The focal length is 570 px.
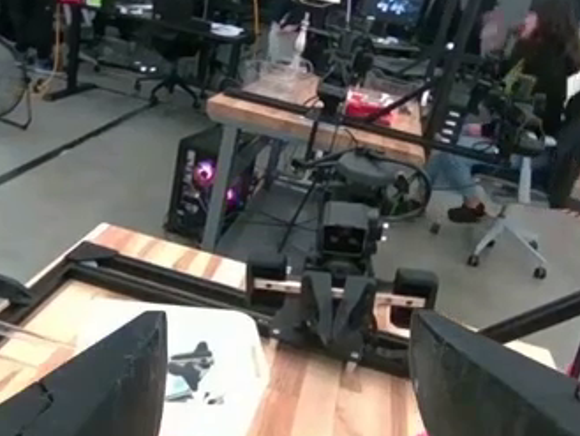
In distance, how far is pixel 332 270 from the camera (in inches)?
22.98

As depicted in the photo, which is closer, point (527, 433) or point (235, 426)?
point (527, 433)

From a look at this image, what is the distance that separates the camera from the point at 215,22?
4.250 m

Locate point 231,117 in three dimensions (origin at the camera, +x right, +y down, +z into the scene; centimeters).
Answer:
(-21.2, -35.8, 204.5)

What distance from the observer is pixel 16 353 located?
634 mm

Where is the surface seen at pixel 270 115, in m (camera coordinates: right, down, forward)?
(-0.074, -0.360, 2.033)

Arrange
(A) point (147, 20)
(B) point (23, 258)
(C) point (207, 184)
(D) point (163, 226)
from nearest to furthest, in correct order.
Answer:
(B) point (23, 258) < (C) point (207, 184) < (D) point (163, 226) < (A) point (147, 20)

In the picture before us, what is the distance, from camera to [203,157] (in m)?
2.643

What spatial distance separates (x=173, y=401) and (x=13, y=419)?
52.5 centimetres

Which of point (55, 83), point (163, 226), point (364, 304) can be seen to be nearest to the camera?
point (364, 304)

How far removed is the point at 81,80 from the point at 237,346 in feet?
16.314

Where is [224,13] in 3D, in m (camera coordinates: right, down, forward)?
(-0.492, -1.511, 4.240)

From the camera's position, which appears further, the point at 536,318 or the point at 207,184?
the point at 207,184

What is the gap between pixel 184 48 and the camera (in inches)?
180.56

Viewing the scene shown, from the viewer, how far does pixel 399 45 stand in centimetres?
309.2

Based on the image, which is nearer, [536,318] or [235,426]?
[235,426]

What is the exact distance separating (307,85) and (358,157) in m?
1.851

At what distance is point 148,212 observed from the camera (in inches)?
118.16

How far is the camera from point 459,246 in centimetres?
352.4

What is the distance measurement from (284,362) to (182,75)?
4.652 meters

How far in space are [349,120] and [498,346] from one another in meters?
2.063

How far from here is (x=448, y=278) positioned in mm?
3096

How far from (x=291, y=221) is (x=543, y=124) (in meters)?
1.195
